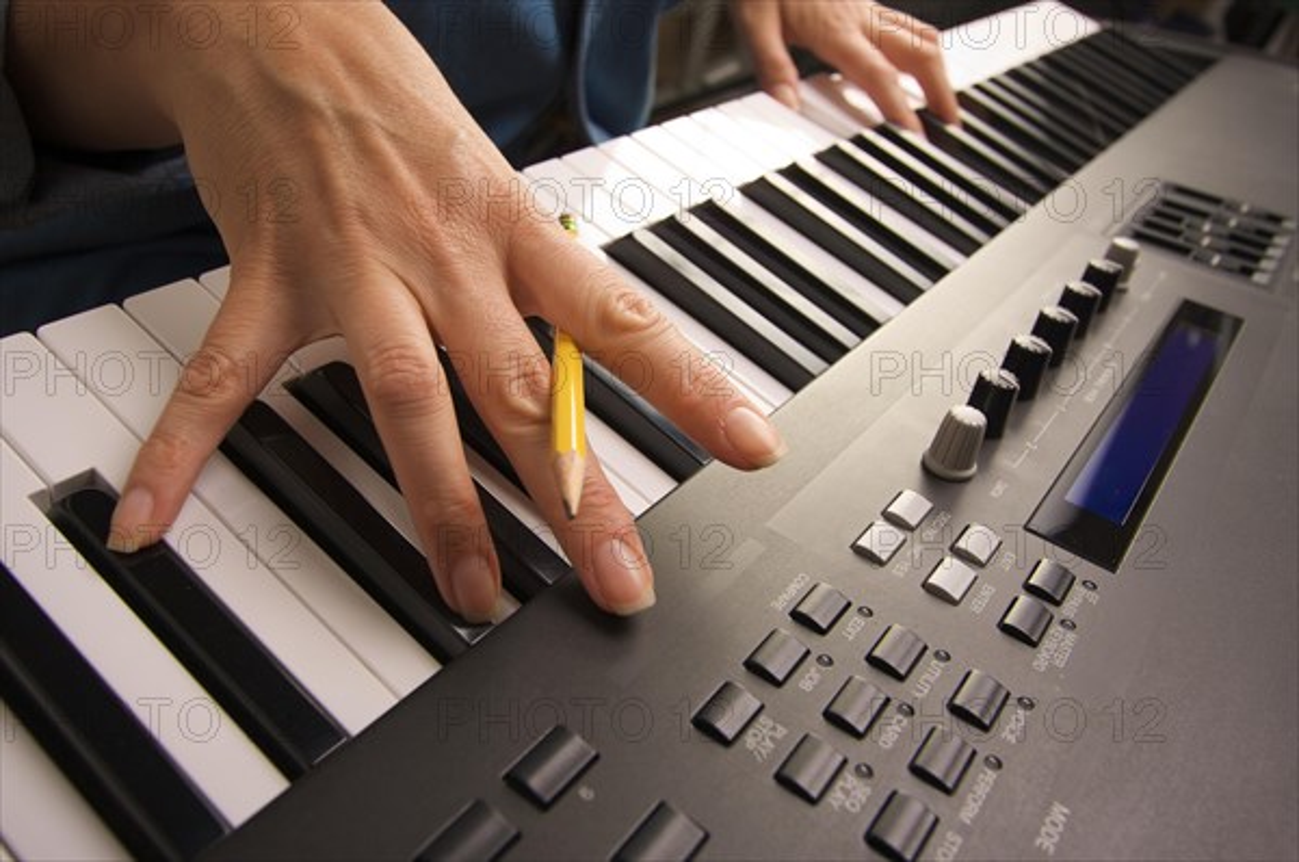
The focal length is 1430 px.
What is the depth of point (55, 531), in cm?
33.2
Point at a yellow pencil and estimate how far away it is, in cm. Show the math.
Position in the image: (568, 410)
Opposite edges: (566, 213), (570, 518)
Size in the image = √((570 − 566)² + (518 − 213)²) = 305 px
Real size ≈ 7.6 cm
Depth = focal length × real size ÷ size in the image = 1430 × 7.6 ÷ 305 = 35.6 cm
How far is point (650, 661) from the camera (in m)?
0.34
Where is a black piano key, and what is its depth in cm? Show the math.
Position in the image: (204, 637)
Opposite edges: (63, 497), (323, 756)
Size in the image = √((323 − 63)² + (756 − 497)²) = 367 px
Real size ≈ 8.1 cm
Depth = focal length × real size ÷ size in the image = 1430 × 8.1 ÷ 367 = 31.6 cm
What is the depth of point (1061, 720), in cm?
34.7
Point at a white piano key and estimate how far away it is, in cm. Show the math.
Position in the image: (239, 497)
Opposite edges: (70, 319), (416, 683)
Size in the image = √((416 − 70)² + (683 − 319)²) = 502 px
Real size ≈ 12.1 cm
Depth = focal length × real size ÷ size in the image = 1430 × 12.1 ÷ 502 = 34.5 cm
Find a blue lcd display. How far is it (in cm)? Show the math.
Position in the image: (1135, 440)
Opposite edges: (1068, 549), (1215, 310)
Size in the image = √((1215 − 1068)² + (549 − 310)²) = 281 px
Real size ≈ 8.6 cm
Depth = focal length × real size ÷ size in the image = 1430 × 8.6 ÷ 281 = 43.8 cm
